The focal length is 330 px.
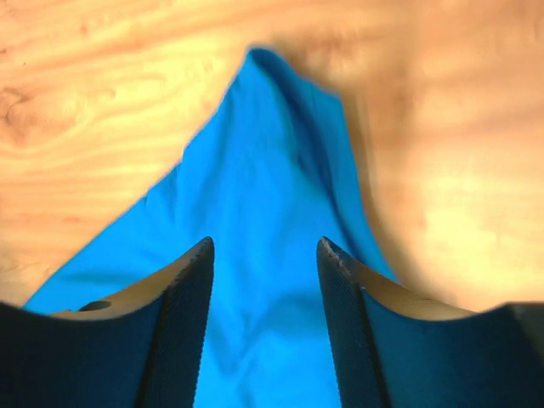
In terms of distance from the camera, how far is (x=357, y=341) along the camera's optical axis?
88mm

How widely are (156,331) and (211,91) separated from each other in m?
0.194

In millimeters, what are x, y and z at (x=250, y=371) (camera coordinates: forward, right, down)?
(302, -17, 157)

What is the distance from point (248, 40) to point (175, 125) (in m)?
0.085

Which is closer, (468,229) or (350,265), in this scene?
(350,265)

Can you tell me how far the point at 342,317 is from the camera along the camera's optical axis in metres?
0.104

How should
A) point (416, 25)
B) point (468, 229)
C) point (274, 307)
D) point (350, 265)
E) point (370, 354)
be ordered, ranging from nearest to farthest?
point (370, 354) < point (350, 265) < point (416, 25) < point (468, 229) < point (274, 307)

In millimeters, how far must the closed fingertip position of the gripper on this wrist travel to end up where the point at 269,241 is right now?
99

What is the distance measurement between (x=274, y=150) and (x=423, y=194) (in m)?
0.097

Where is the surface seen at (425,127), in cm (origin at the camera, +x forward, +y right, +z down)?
(19.1, 9.2, -4.4)

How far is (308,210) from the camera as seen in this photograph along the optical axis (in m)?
0.223

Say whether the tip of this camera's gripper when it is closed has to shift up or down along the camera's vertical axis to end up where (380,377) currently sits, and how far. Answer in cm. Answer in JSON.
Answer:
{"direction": "down", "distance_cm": 1.8}

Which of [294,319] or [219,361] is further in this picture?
[219,361]

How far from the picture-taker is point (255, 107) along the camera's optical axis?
213 millimetres

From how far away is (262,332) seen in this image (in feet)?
0.925

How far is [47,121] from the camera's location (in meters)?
0.306

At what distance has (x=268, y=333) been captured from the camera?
0.917 feet

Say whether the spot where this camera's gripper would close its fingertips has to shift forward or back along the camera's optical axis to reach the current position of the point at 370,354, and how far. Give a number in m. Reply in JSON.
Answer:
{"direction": "back", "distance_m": 0.072}

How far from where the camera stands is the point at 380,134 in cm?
20.2

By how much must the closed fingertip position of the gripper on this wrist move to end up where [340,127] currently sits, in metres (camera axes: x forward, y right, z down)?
(0.055, 0.046, -0.067)

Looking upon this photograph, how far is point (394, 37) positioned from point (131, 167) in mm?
224

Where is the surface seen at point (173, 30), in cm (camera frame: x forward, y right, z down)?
(23.2, -6.7, -12.2)

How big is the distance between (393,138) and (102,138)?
0.239 metres

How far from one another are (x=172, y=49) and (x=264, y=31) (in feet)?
0.239

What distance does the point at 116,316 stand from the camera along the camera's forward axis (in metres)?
0.064

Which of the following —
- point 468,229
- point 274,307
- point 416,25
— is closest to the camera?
point 416,25

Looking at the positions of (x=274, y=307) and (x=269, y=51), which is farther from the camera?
(x=274, y=307)
